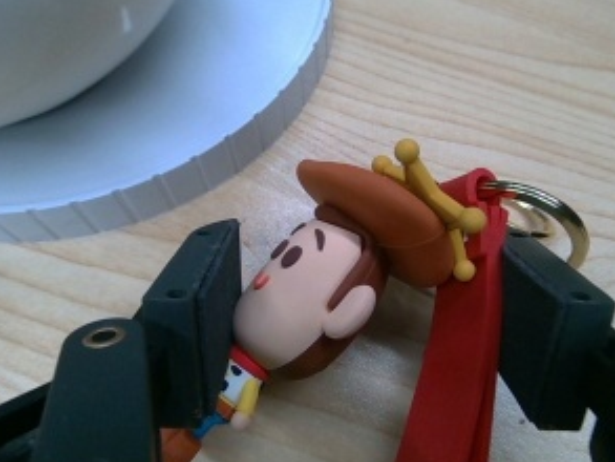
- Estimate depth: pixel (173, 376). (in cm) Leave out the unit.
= 7.0
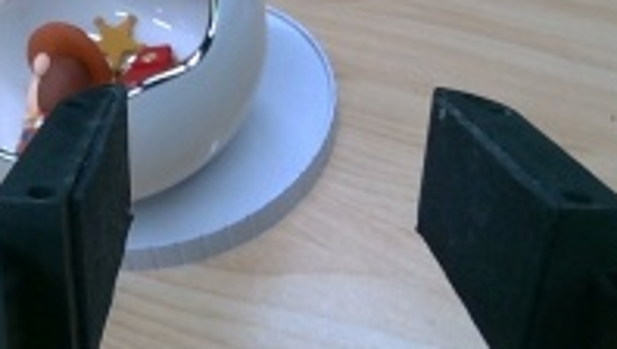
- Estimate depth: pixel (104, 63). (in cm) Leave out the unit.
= 29.5
